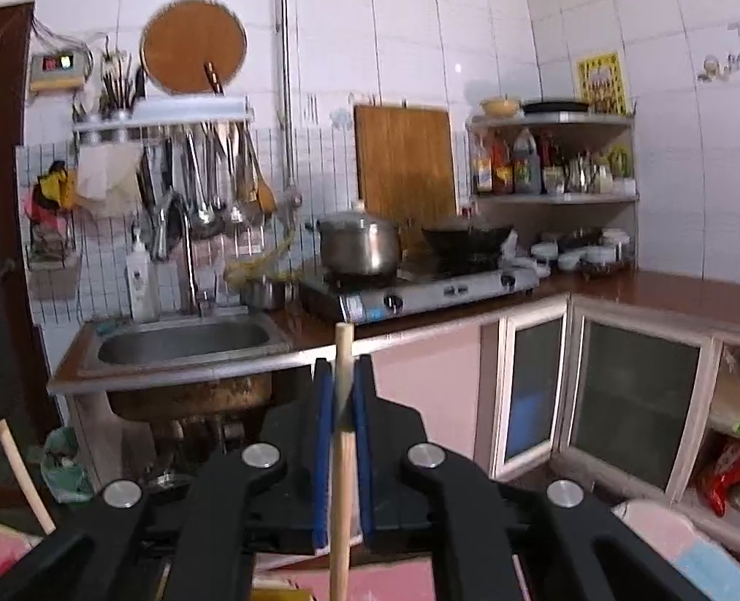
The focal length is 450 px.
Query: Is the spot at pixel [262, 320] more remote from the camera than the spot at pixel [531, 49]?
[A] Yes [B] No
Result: B
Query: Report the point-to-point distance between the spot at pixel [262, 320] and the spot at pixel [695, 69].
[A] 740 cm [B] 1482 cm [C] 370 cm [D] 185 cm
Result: D
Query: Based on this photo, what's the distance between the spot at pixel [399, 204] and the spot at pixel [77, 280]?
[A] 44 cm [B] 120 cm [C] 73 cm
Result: B
